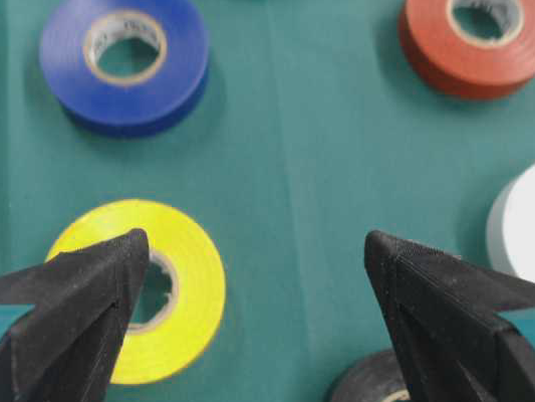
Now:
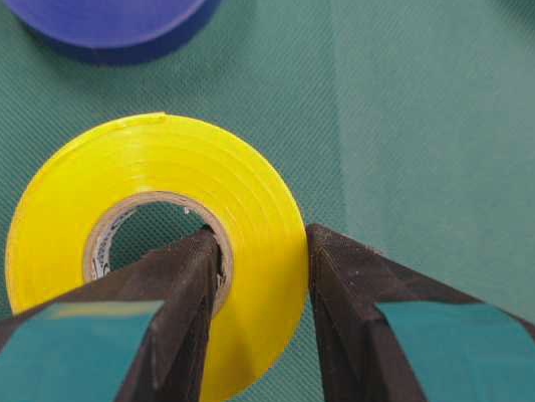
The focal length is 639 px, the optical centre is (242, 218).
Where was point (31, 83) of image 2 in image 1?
[72, 151]
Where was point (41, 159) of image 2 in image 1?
[77, 202]
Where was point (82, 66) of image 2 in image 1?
[107, 139]
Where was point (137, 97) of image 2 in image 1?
[145, 160]
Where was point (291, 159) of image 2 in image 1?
[253, 201]
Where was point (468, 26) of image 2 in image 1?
[375, 110]
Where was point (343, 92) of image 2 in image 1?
[289, 155]
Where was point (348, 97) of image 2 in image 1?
[292, 159]
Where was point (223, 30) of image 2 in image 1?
[205, 114]
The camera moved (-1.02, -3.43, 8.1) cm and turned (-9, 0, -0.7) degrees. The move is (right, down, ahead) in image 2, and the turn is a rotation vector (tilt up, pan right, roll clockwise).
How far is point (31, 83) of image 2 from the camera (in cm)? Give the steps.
In image 1: (72, 151)
Lens distortion: small
Corrected for the turn = (72, 151) rotated by (9, 0, 0.7) degrees = (68, 45)
Parallax in y = 45 - 83 = -38 px
Pixels from centre = 45 - 218 = -173 px
Depth = (focal length · move down - pixels from centre · move ahead) / parallax = (639 · (-3.43) - (-173) · 8.1) / (-38) = (-2191.77 - (-1401.3)) / (-38) = -790.47 / (-38) = 20.8 cm
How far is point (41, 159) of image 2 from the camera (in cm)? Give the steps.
In image 1: (77, 202)
Lens distortion: small
Corrected for the turn = (77, 202) rotated by (9, 0, 0.7) degrees = (75, 98)
Parallax in y = 98 - 159 = -61 px
Pixels from centre = 98 - 218 = -120 px
Depth = (focal length · move down - pixels from centre · move ahead) / parallax = (639 · (-3.43) - (-120) · 8.1) / (-61) = (-2191.77 - (-972)) / (-61) = -1219.77 / (-61) = 20.0 cm
